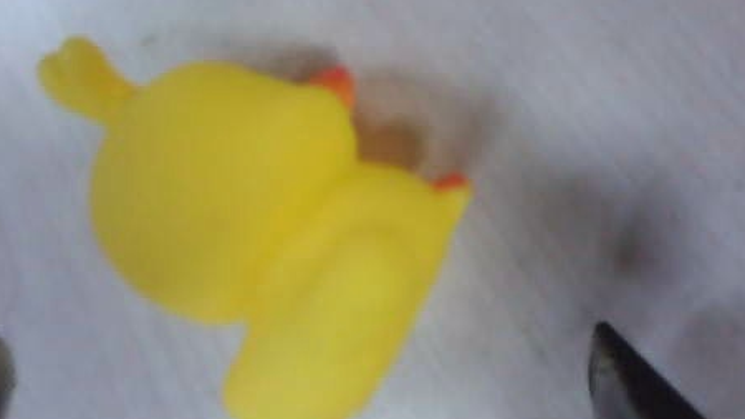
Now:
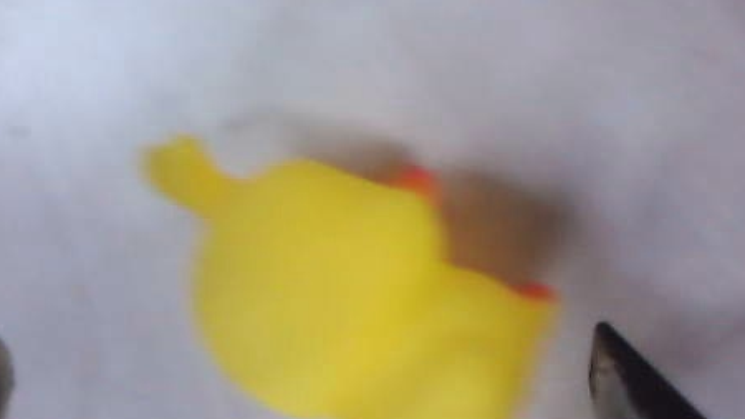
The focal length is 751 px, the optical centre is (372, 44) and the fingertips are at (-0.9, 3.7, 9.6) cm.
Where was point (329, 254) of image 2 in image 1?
[226, 150]
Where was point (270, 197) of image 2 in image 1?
[167, 97]
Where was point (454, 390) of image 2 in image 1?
[359, 284]
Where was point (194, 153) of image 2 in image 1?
[92, 55]
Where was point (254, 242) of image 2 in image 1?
[149, 143]
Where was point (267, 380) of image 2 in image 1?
[163, 282]
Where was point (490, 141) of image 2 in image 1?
[419, 48]
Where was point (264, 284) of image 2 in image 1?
[158, 184]
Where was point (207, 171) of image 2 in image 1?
[108, 75]
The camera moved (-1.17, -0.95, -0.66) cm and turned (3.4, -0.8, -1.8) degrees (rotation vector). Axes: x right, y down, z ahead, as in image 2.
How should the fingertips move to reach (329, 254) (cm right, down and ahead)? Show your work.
In image 1: (226, 150)
Lens distortion: small
Corrected for the turn = (226, 150) rotated by (-3.4, 0.8, 1.8) degrees = (231, 191)
Parallax in x = 231 - 329 = -98 px
Pixels from centre = 231 - 372 = -141 px
Depth = (focal length * move right - pixels from centre * move ahead) / parallax = (751 * (-1.17) - (-141) * (-0.66)) / (-98) = (-878.67 - 93.06) / (-98) = -971.73 / (-98) = 9.9 cm
Right of the camera = (x - centre x) * depth / focal length = (329 - 372) * 9.9 / 751 = -0.6 cm
Down from the camera = (y - centre y) * depth / focal length = (254 - 44) * 9.9 / 751 = 2.8 cm
Offset = (right, down, depth) - fingertips = (-0.6, 2.8, 9.9) - (-0.9, 3.7, 9.6) = (0.3, -0.9, 0.3) cm
Between the fingers? maybe
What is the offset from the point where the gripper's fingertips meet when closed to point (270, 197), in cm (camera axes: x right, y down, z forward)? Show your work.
In image 1: (167, 97)
Lens distortion: small
Corrected for the turn = (167, 97) rotated by (-3.4, 0.8, 1.8) degrees = (175, 135)
Parallax in x = 175 - 270 = -95 px
Pixels from centre = 175 - 372 = -197 px
Depth = (focal length * move right - pixels from centre * move ahead) / parallax = (751 * (-1.17) - (-197) * (-0.66)) / (-95) = (-878.67 - 130.02) / (-95) = -1008.69 / (-95) = 10.6 cm
Right of the camera = (x - centre x) * depth / focal length = (270 - 372) * 10.6 / 751 = -1.4 cm
Down from the camera = (y - centre y) * depth / focal length = (197 - 44) * 10.6 / 751 = 2.2 cm
Offset = (right, down, depth) - fingertips = (-1.4, 2.2, 10.6) - (-0.9, 3.7, 9.6) = (-0.5, -1.5, 1.0) cm
Between the fingers? no
